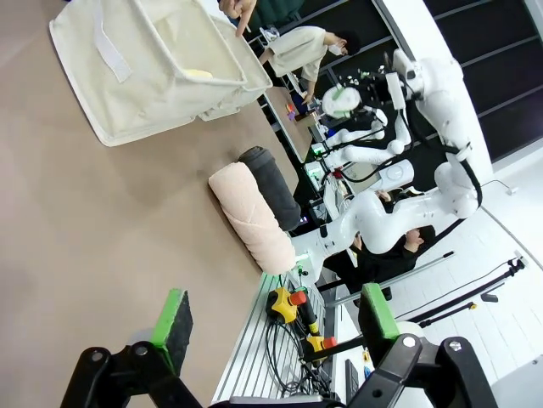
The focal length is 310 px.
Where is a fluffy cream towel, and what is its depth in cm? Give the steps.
Position in the image: (246, 208)
Opposite edges: (223, 168), (284, 272)
Apparent span = sqrt((284 - 223)^2 + (272 - 168)^2) = 121 px
Actual span: about 21.4 cm
Distance = focal length * actual span / apparent span = 310 * 21.4 / 121 = 54.8 cm
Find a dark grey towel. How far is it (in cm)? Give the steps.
Position in the image: (257, 157)
Opposite edges: (250, 148), (297, 225)
Apparent span = sqrt((297 - 250)^2 + (225 - 148)^2) = 90 px
Actual span: about 20.6 cm
Distance = focal length * actual span / apparent span = 310 * 20.6 / 90 = 71.0 cm
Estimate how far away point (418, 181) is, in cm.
452.7
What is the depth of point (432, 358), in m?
0.089
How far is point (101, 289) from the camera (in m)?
0.254
